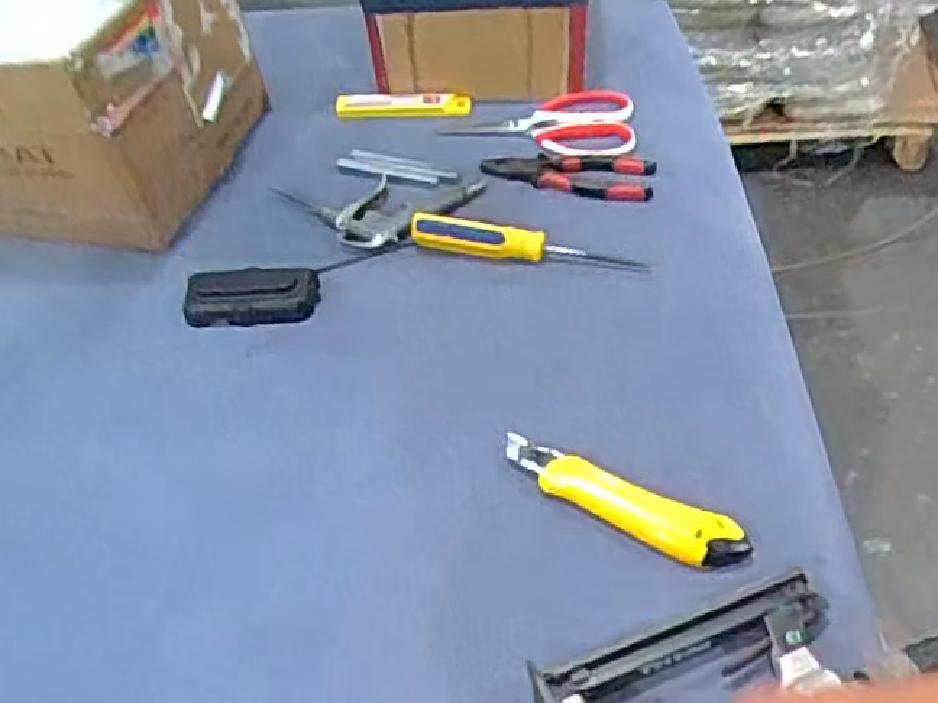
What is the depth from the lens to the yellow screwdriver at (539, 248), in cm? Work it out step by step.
Edge pixels: (409, 227), (648, 268)
True size parallel to the image plane ≈ 20.3 cm
Size in pixels = √((648 - 409)² + (268 - 227)²) = 242 px
Focal length ≈ 950 px
Depth = focal length × true size / size in pixels = 950 × 20.3 / 242 = 79.7 cm
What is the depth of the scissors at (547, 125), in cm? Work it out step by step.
Edge pixels: (437, 132), (636, 133)
True size parallel to the image plane ≈ 19.1 cm
Size in pixels = √((636 - 437)² + (133 - 132)²) = 199 px
Depth = focal length × true size / size in pixels = 950 × 19.1 / 199 = 91.2 cm
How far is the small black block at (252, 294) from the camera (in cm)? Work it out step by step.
Edge pixels: (184, 299), (320, 294)
True size parallel to the image plane ≈ 11.2 cm
Size in pixels = √((320 - 184)² + (299 - 294)²) = 136 px
Depth = focal length × true size / size in pixels = 950 × 11.2 / 136 = 78.2 cm
